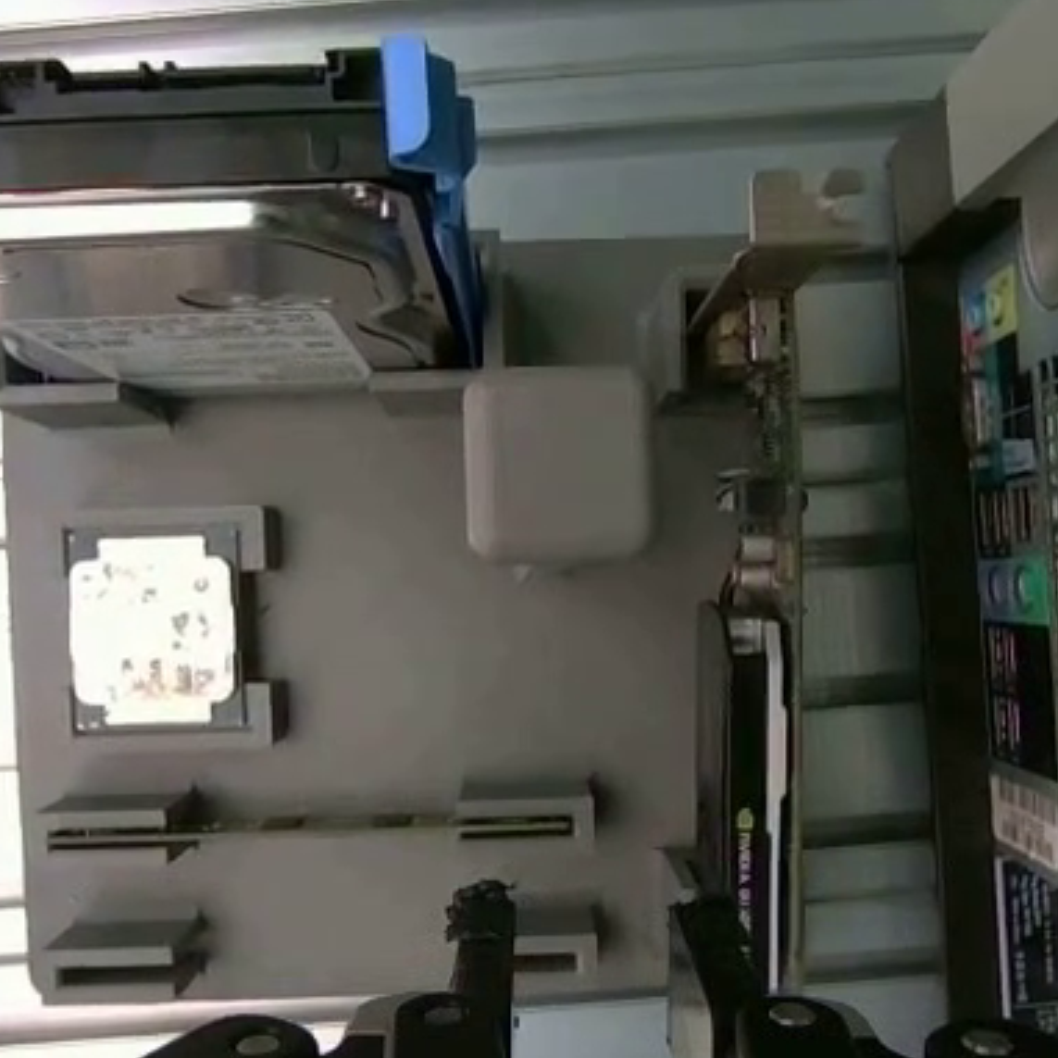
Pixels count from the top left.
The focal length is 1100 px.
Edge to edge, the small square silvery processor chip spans four centimetres.
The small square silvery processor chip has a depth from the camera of twenty-nine centimetres.
